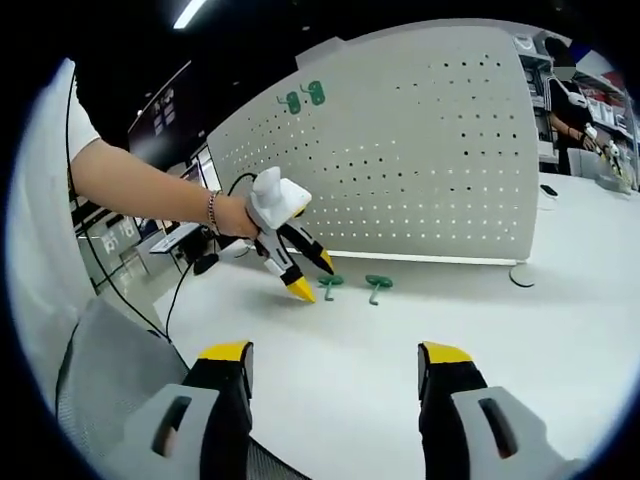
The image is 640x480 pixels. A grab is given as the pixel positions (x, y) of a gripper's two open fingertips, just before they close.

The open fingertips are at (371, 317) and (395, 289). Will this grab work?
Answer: No

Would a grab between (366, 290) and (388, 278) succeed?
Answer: Yes

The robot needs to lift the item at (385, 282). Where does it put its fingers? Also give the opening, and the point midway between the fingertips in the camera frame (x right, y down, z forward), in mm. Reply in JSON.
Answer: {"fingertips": [[361, 296], [394, 274]], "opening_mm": 69, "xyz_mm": [72, 61, 320]}

